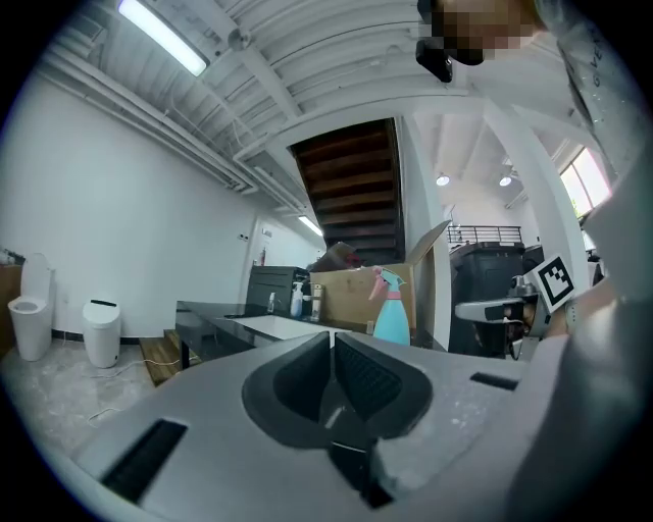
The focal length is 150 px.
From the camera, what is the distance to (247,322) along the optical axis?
0.535 metres

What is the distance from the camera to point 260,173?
6.777ft

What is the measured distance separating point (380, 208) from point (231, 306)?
85.80 inches

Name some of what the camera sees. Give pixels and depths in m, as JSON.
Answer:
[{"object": "spray bottle", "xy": [392, 311], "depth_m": 0.301}]

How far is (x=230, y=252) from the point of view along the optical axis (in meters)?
2.302

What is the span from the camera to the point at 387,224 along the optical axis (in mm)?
2304

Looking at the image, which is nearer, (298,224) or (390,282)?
(390,282)

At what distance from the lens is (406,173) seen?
1.600 m

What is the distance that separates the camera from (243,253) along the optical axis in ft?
8.377

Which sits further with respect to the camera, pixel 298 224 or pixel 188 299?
pixel 298 224

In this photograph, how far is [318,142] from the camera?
67.01 inches

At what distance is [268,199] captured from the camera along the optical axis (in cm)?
306.4

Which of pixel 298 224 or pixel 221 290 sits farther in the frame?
pixel 298 224

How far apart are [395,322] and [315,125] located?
1.898m

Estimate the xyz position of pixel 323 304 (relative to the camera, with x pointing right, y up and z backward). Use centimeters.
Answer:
(-2.5, -23.2, -78.1)

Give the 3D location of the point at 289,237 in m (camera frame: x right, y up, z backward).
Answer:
(-0.988, 0.568, -3.757)

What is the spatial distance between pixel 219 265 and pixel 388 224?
2729 millimetres

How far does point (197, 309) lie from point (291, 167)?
2150 mm
